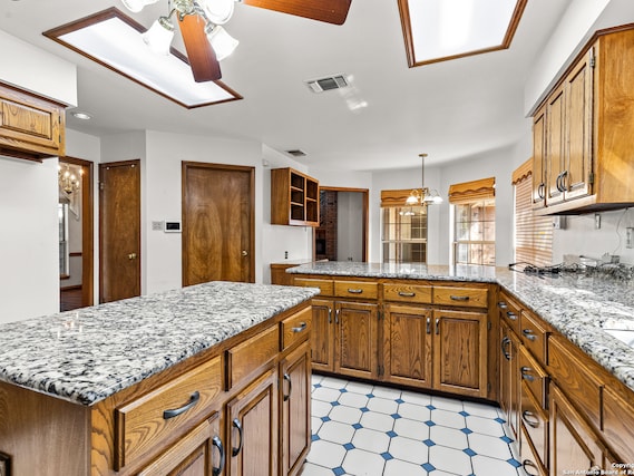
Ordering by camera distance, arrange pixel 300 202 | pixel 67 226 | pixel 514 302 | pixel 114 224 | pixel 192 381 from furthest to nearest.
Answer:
1. pixel 67 226
2. pixel 300 202
3. pixel 114 224
4. pixel 514 302
5. pixel 192 381

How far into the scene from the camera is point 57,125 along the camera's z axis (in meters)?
2.28

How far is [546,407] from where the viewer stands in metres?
1.35

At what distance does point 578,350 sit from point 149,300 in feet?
5.04

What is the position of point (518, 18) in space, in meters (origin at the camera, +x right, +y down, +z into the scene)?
(1.08, -1.18, 1.92)

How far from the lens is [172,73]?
106 inches

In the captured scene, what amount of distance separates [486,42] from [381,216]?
466 cm

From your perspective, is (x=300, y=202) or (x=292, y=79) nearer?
(x=292, y=79)

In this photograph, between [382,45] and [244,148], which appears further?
[244,148]

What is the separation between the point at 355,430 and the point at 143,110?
3.30 m

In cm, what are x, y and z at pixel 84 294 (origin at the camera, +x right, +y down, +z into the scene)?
(-283, 69, 410)

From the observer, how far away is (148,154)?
3865 mm

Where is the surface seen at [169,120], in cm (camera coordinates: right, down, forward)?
(-156, -124, 361)

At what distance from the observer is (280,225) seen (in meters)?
5.14

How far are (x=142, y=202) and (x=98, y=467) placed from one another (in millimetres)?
3660

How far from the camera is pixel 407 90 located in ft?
9.54

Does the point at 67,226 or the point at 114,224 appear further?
the point at 67,226

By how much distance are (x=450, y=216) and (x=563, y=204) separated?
14.2ft

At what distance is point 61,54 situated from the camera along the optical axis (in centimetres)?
225

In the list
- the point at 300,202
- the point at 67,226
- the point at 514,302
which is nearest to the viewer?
the point at 514,302

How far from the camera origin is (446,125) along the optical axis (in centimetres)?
385

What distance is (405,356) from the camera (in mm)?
2634

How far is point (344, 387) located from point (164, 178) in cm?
296
